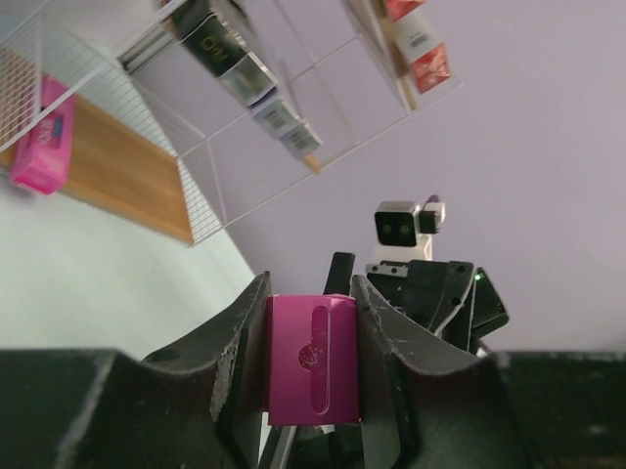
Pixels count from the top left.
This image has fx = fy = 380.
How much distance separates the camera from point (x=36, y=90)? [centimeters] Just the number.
38.1
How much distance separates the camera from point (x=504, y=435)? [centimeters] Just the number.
3.6
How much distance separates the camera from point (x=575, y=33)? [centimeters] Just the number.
67.2
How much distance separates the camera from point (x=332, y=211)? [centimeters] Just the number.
80.6
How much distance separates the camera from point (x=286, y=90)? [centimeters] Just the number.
42.0
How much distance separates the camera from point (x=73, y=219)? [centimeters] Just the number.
44.6
